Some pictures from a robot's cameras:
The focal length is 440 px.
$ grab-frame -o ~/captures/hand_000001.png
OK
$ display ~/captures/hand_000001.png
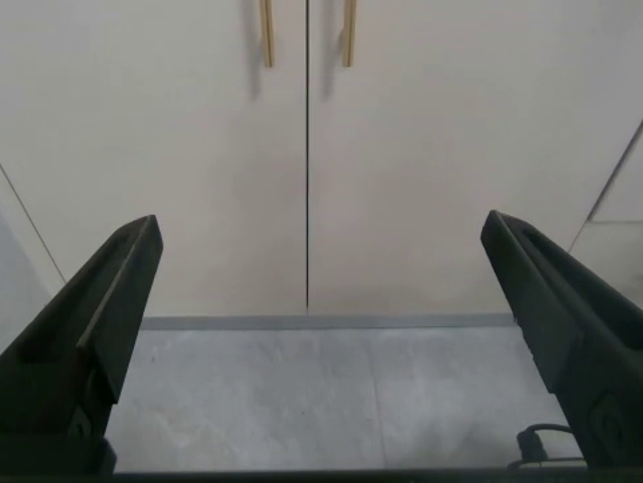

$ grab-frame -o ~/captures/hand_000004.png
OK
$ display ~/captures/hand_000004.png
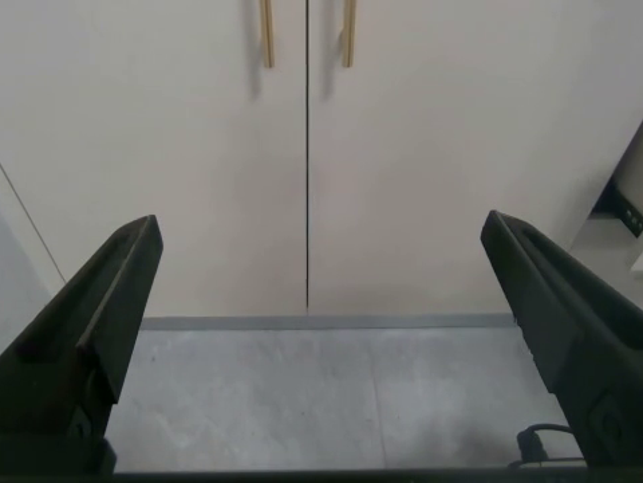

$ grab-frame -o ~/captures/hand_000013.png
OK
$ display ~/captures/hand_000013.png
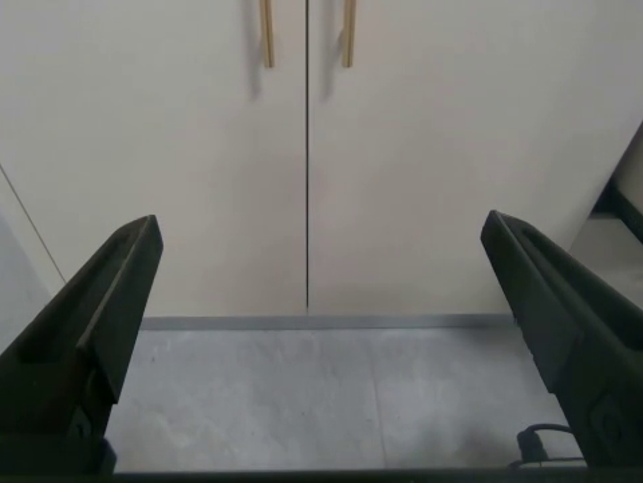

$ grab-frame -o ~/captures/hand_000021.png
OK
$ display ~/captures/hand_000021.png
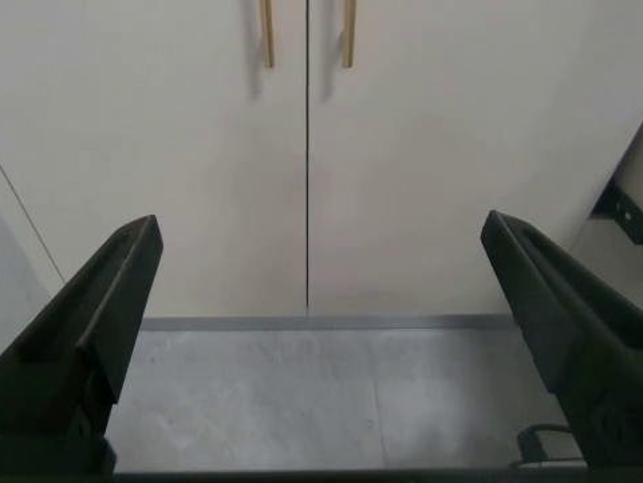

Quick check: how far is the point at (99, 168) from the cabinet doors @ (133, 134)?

0.072 m.

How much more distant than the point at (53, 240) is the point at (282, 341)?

0.231 m.

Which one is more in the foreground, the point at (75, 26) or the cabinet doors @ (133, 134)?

The point at (75, 26).

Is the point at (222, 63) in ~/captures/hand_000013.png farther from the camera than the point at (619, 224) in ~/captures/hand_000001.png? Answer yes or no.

No.

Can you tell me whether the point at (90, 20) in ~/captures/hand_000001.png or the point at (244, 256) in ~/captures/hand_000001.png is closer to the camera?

The point at (90, 20) in ~/captures/hand_000001.png.

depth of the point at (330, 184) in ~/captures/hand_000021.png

0.571 m.

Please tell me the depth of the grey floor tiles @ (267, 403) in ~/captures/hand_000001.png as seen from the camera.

0.748 m.

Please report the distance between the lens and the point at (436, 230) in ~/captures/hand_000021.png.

0.640 m.

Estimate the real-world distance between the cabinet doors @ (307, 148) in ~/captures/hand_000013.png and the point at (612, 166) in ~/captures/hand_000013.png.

0.394 m.

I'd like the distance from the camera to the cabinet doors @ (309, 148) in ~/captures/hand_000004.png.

0.535 m.

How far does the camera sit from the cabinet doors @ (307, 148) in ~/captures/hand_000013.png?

0.536 m.

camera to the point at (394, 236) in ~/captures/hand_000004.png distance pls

0.643 m.

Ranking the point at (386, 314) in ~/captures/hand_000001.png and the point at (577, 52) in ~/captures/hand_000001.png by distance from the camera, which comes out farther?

The point at (386, 314) in ~/captures/hand_000001.png.

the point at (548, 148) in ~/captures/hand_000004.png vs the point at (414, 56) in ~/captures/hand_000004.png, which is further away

The point at (548, 148) in ~/captures/hand_000004.png.

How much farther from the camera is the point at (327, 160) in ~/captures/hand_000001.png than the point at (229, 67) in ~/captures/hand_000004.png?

0.088 m.

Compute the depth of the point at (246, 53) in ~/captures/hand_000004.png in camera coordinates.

0.452 m.

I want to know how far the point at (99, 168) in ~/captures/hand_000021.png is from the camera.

0.530 m.

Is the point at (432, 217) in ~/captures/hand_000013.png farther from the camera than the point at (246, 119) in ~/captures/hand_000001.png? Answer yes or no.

Yes.

